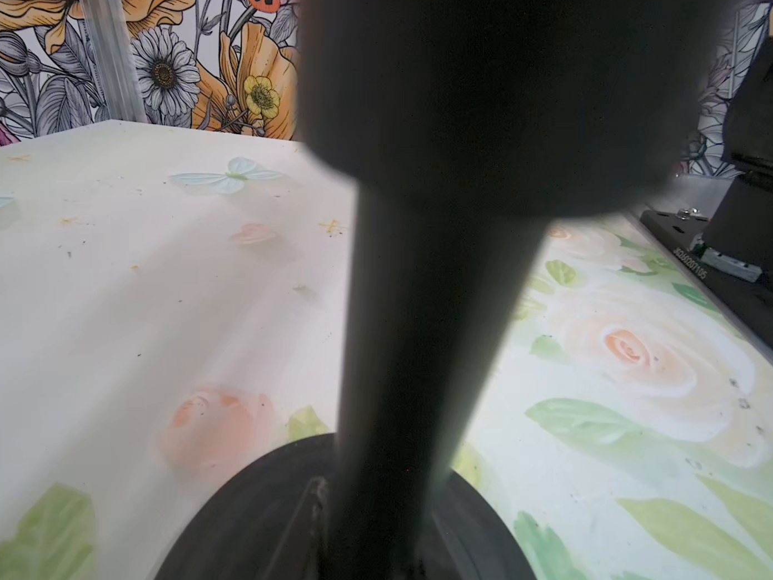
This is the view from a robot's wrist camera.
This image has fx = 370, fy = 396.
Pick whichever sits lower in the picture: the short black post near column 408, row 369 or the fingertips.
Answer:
The fingertips are lower in the picture.
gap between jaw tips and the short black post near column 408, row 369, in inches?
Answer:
I estimate 2.7 in.
